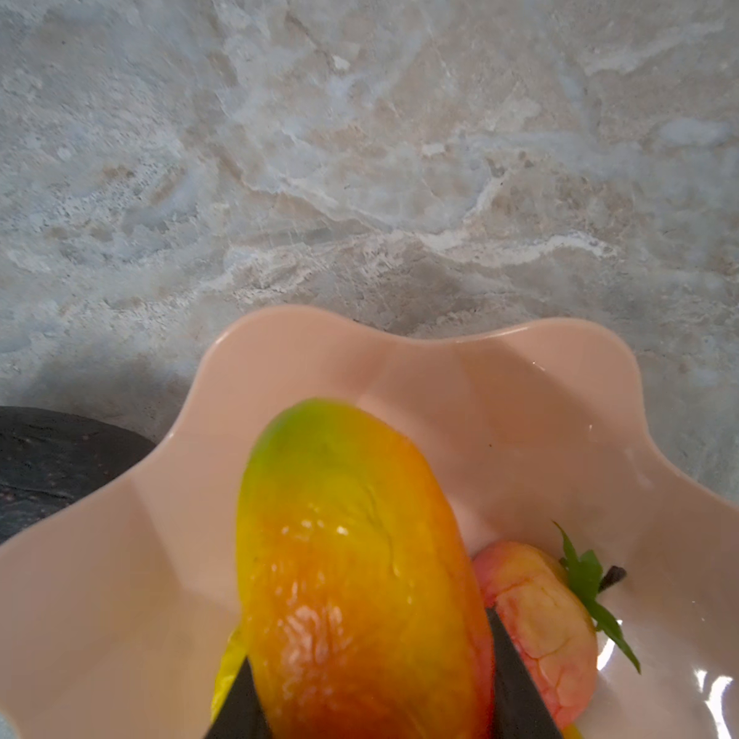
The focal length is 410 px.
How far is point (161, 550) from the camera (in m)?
0.136
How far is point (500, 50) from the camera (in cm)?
19.4
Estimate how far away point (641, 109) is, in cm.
20.0
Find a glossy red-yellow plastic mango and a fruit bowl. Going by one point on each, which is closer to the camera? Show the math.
Glossy red-yellow plastic mango: pixel (366, 632), depth ≈ 6.2 cm
Fruit bowl: pixel (95, 614), depth ≈ 12.4 cm
Compare the depths: 6.2 < 12.4
Closer to the camera: glossy red-yellow plastic mango
